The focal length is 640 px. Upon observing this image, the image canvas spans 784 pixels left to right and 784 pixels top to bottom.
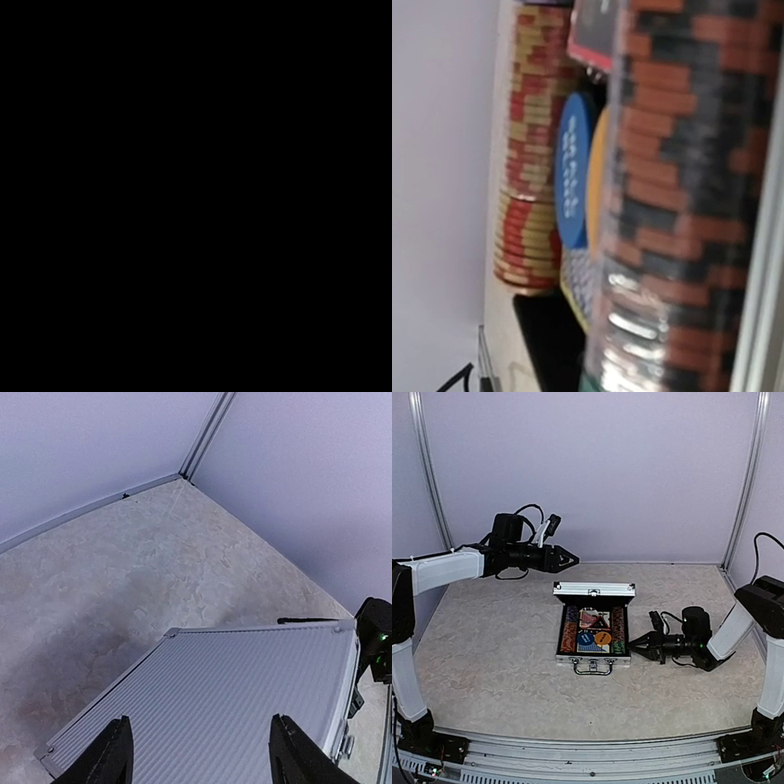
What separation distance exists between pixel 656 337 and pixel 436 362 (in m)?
0.774

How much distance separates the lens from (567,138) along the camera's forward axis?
0.200 m

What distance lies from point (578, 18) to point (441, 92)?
2.016 ft

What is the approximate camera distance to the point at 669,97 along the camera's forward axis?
8.7 centimetres

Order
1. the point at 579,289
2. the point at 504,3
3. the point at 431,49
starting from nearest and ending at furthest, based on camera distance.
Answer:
the point at 579,289 → the point at 504,3 → the point at 431,49

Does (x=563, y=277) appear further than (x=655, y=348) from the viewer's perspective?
Yes

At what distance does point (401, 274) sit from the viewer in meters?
0.781

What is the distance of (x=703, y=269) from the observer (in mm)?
88

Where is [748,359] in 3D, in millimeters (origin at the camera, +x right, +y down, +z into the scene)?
(21, 21, 80)

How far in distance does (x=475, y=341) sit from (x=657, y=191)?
2.525 ft

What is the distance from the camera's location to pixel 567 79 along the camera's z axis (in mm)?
217

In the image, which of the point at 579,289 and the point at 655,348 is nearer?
the point at 655,348

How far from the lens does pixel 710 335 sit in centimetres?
8.9

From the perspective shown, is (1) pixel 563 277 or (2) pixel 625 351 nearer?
(2) pixel 625 351

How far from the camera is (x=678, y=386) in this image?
0.305 feet

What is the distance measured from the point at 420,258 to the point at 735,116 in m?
0.742

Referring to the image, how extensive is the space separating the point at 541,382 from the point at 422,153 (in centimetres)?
61.3

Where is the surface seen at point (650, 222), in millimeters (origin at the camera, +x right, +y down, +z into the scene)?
(9, 4, 93)

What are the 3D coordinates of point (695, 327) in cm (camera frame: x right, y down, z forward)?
(1.5, 1.9, 9.0)

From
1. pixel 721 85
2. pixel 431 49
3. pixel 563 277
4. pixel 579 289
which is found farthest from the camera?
pixel 431 49

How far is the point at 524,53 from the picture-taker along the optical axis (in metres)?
0.221

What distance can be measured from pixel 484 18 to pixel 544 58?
56.3 centimetres

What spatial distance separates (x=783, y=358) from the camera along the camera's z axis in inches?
3.08
